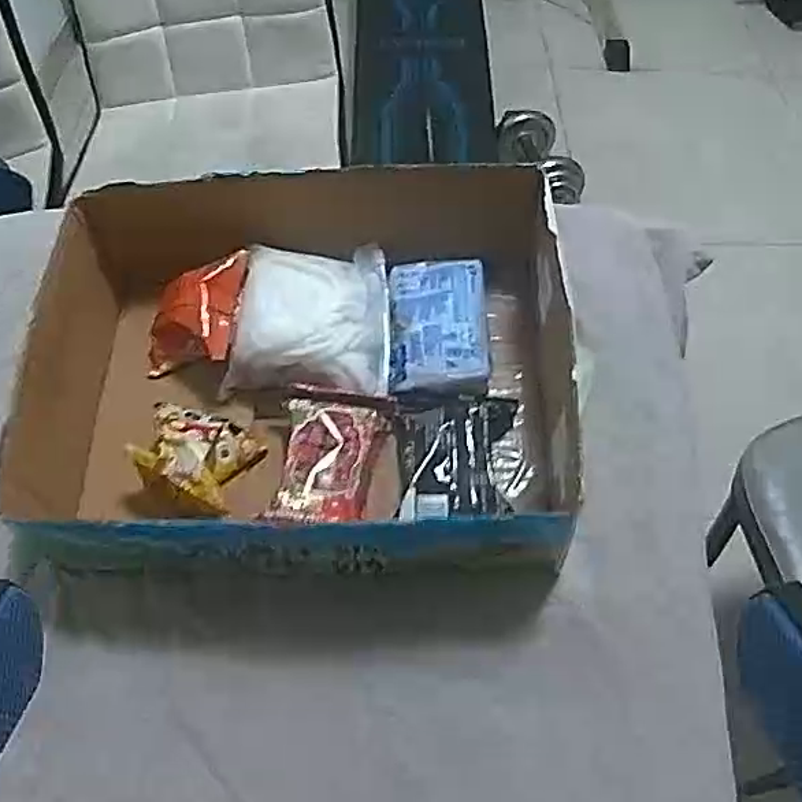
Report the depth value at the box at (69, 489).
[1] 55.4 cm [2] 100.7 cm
[1]
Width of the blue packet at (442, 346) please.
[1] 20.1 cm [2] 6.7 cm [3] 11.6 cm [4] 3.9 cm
[2]
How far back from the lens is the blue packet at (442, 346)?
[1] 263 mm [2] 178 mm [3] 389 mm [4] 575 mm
[4]
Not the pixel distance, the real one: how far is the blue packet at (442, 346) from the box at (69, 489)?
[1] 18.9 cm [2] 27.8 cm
[2]
